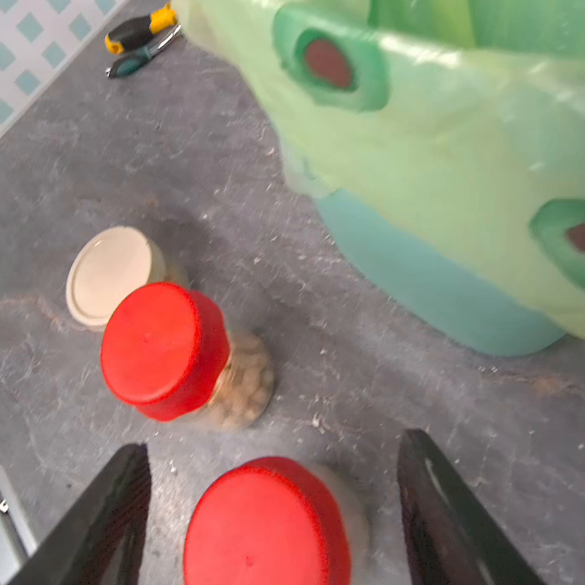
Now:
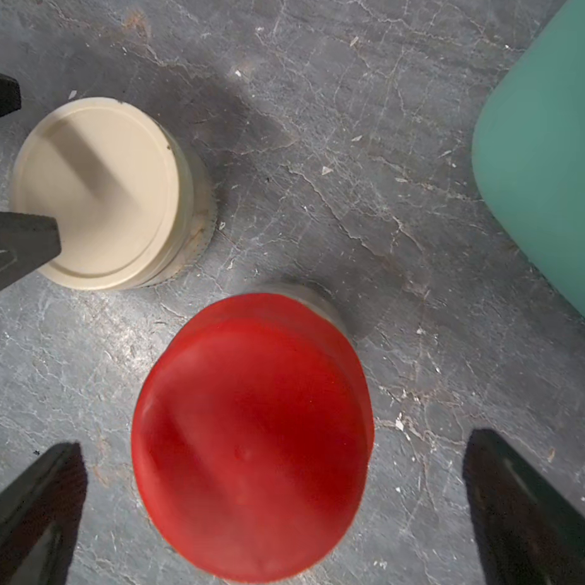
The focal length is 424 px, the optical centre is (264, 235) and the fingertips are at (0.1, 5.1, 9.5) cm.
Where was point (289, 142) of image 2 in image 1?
[234, 248]
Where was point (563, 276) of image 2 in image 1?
[410, 300]
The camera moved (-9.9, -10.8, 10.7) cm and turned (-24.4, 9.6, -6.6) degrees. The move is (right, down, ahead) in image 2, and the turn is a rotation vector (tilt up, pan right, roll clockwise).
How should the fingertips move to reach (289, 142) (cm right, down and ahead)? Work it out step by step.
In image 1: (234, 248)
Lens distortion: small
Corrected for the turn = (234, 248) rotated by (24.4, -9.6, 6.6) degrees = (164, 47)
Disparity in x = 164 - 289 = -125 px
Pixels from centre = 164 - 264 = -100 px
Depth = (focal length * move right - pixels from centre * move ahead) / disparity = (424 * (-9.9) - (-100) * 10.7) / (-125) = (-4197.6 - (-1070)) / (-125) = -3127.6 / (-125) = 25.0 cm
Right of the camera ≈ 1.4 cm
Down from the camera ≈ -5.1 cm
Offset = (right, down, depth) - fingertips = (1.4, -5.1, 25.0) - (0.1, 5.1, 9.5) = (1.3, -10.2, 15.5) cm
Between the fingers? no
